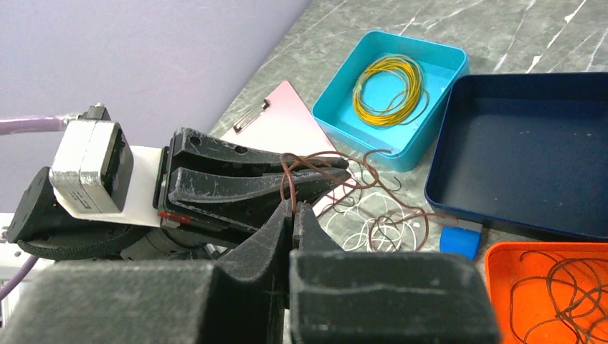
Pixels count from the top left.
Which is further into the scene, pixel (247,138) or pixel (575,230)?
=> pixel (247,138)
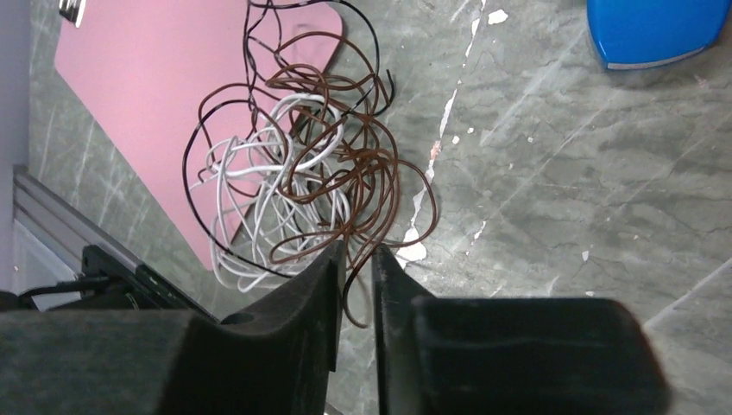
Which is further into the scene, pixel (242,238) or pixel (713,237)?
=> pixel (242,238)
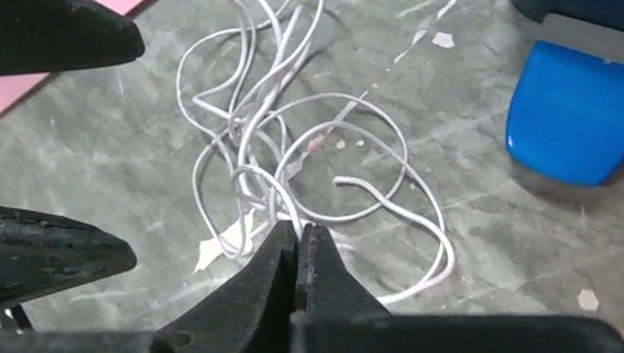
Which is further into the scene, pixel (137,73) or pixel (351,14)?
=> pixel (137,73)
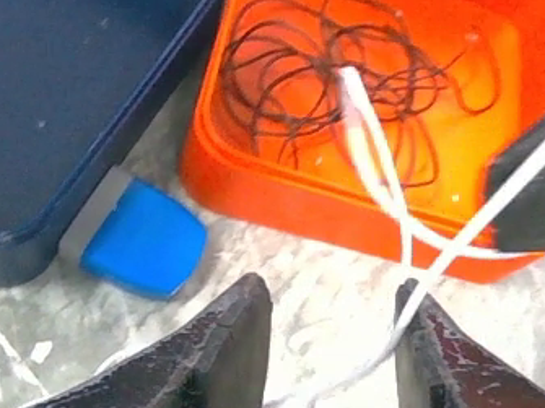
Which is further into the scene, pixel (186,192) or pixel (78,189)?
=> pixel (186,192)
